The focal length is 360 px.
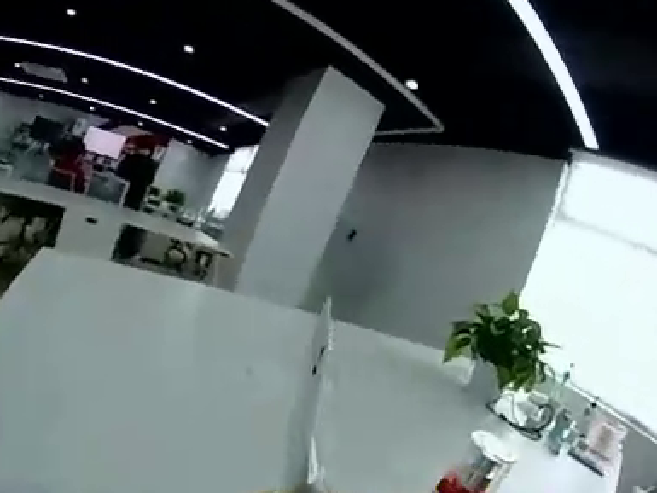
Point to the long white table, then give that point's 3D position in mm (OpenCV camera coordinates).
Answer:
(162, 411), at (-191, 183, 350)

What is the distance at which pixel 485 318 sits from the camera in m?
1.164

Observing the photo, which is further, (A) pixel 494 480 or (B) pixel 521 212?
(B) pixel 521 212

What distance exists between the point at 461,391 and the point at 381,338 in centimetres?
41.8

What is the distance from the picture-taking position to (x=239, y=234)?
9.662 feet

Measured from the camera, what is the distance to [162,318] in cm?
64.8

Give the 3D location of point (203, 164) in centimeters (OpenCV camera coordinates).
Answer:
(-180.8, -129.1, 510.1)

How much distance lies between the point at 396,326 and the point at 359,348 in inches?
80.64

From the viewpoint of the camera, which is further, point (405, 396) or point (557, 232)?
point (557, 232)

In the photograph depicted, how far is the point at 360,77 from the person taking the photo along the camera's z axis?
3.066m

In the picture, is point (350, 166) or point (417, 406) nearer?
point (417, 406)

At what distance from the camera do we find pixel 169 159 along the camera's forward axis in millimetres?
4912

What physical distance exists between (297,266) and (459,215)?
1.467 m

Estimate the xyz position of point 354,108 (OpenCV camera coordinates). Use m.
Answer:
(0.238, -1.237, 3.036)

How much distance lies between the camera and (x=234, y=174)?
487.6cm

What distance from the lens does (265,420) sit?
431 mm

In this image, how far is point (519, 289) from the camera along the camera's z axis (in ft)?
7.906

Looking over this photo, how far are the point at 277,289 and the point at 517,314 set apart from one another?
213.6 cm
